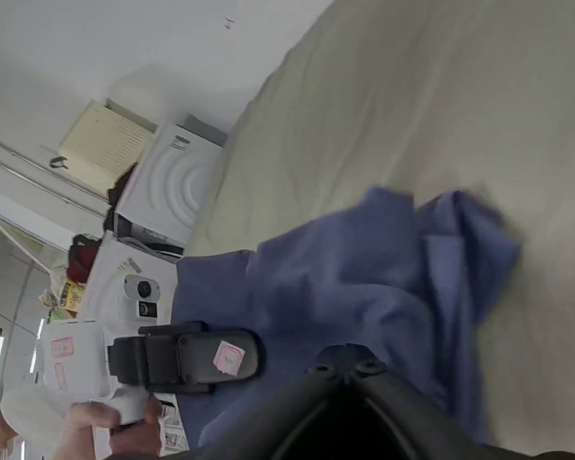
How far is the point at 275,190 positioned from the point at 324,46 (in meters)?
0.331

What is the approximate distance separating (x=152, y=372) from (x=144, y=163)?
1.363 m

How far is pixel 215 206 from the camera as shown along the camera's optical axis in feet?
2.869

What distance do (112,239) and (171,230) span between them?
0.873ft

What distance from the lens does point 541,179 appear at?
10.4 centimetres

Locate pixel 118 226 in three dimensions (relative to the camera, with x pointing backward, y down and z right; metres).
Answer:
(-1.277, -0.008, -0.748)

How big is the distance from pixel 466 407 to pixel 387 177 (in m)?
0.156

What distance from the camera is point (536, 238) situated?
10.0 cm

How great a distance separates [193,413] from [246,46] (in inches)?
50.95

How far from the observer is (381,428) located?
0.069 metres

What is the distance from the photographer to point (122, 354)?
201 millimetres

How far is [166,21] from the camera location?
1.094m

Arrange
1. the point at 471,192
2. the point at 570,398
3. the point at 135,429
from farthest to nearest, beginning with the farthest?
the point at 135,429
the point at 471,192
the point at 570,398

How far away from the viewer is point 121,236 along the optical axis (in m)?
1.286

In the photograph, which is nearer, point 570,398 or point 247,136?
point 570,398

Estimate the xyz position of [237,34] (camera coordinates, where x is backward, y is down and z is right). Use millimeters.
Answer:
(-1104, -775, -229)

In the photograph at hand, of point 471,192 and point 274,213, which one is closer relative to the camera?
point 471,192

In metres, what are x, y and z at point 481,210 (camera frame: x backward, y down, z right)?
(-0.126, -0.009, 0.089)

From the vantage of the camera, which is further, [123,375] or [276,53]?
[276,53]

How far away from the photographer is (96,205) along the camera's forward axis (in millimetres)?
1996

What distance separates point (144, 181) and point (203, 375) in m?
1.326

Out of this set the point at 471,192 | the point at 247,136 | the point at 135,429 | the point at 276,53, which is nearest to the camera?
the point at 471,192

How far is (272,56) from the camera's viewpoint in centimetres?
116.7
